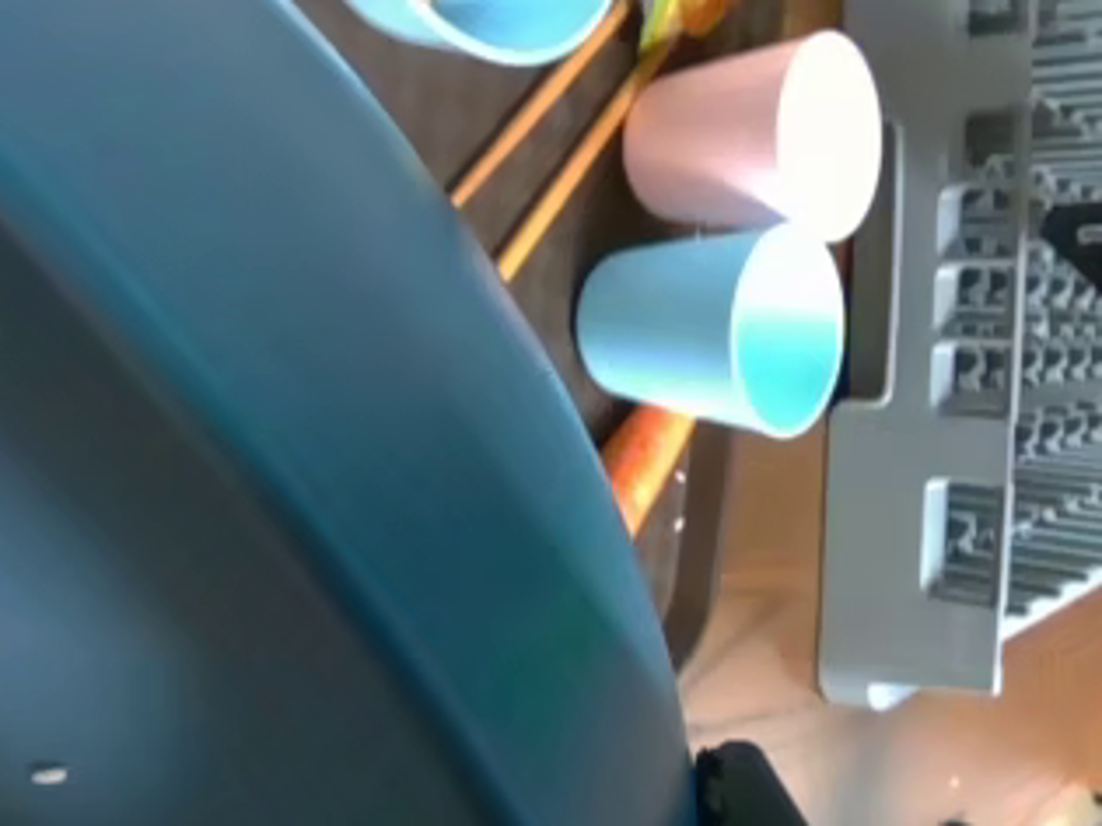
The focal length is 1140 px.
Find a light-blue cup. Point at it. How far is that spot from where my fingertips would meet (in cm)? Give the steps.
Where the fingertips would meet: pixel (665, 797), depth ≈ 9.5 cm
Light-blue cup: pixel (711, 316), depth ≈ 40.2 cm
Ahead = object depth − fingertip depth = 40.2 − 9.5 = 30.7 cm
Right of the fingertips ≈ 1.3 cm
Down from the fingertips ≈ -6.1 cm
Distance = √(ahead² + right² + down²) = √(30.7² + 1.3² + (-6.1)²) = 31.3 cm
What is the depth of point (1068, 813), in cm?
101.7
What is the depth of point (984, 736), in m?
0.841
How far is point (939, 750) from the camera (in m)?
0.771
